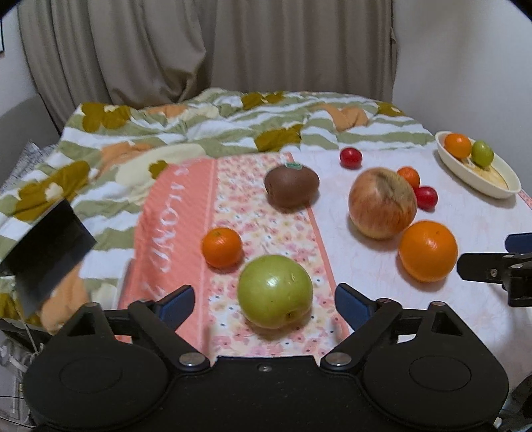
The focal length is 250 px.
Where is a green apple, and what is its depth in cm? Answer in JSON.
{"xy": [274, 291], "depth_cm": 15.6}
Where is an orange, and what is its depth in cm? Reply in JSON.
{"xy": [427, 246], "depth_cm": 17.6}
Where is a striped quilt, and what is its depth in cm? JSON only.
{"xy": [108, 159], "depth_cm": 70.1}
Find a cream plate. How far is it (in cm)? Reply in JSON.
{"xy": [464, 168], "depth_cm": 27.9}
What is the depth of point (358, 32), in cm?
102.9
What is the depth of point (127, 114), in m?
0.81
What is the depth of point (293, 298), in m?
0.16
